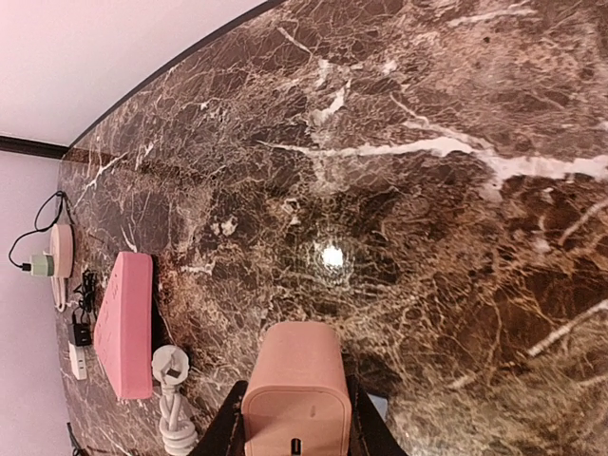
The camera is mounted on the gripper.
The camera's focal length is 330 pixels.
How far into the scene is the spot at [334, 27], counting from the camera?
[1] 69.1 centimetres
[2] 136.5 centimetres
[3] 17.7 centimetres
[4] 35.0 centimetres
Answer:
3
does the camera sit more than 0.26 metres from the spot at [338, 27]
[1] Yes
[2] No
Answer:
2
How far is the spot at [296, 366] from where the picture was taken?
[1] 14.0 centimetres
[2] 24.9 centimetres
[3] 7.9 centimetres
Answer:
3
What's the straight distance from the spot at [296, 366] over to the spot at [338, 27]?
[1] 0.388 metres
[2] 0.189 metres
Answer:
2
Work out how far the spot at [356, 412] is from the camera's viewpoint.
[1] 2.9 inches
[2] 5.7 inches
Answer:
1
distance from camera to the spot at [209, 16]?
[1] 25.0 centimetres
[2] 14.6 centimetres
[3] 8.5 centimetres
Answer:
1
